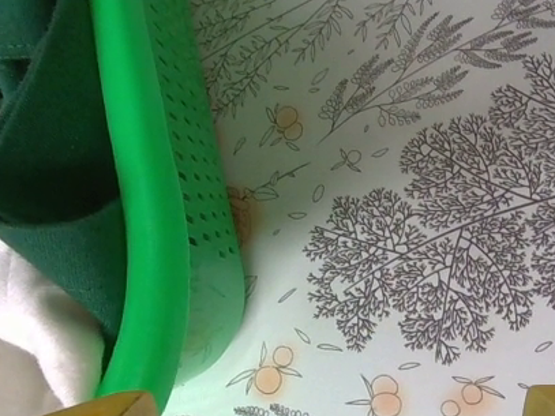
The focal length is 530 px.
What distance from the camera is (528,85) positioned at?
0.18 m

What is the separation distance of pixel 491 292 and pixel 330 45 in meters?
0.12

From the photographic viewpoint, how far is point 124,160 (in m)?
0.13

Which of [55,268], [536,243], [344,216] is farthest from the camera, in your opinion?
[344,216]

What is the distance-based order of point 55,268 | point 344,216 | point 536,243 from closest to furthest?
point 55,268 < point 536,243 < point 344,216

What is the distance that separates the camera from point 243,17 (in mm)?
249

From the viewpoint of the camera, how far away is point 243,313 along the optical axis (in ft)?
0.71

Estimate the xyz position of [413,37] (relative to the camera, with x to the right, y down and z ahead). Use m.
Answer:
(0.054, -0.068, 0.207)

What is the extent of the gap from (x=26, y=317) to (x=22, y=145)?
38mm

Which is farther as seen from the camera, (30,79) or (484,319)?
(484,319)

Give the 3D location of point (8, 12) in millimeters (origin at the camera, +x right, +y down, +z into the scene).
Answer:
(-66, -48, 138)

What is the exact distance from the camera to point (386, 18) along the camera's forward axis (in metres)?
0.21

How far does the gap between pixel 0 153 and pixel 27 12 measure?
40 millimetres

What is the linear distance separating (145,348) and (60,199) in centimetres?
4.0

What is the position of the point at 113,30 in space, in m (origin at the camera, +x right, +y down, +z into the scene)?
(-0.040, -0.044, 0.136)

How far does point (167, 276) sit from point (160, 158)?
28mm

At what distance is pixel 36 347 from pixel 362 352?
0.11 metres

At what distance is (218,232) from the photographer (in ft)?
0.63

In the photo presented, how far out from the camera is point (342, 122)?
0.703 ft

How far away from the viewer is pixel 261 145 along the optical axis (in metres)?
0.23

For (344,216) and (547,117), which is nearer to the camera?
(547,117)

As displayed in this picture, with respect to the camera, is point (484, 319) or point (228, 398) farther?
point (228, 398)

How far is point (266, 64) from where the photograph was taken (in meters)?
0.24
